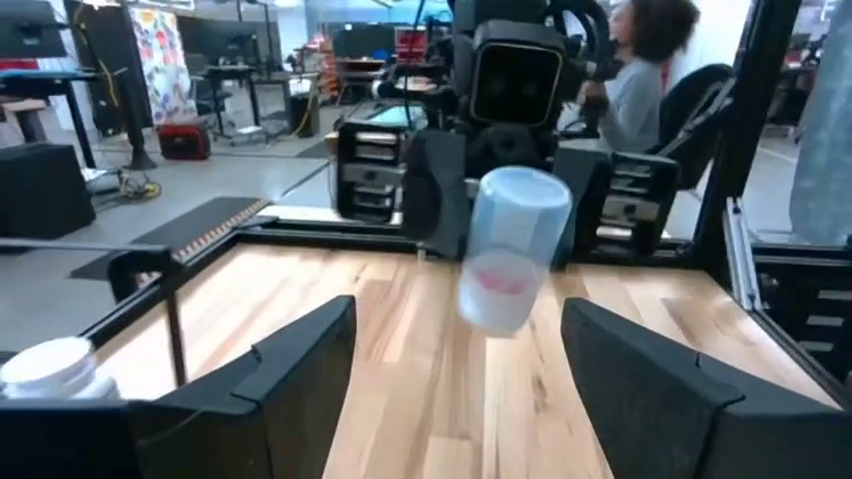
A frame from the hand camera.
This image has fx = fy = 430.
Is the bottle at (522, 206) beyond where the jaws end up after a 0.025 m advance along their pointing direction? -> Yep
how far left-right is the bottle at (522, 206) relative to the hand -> Right 2.3 cm
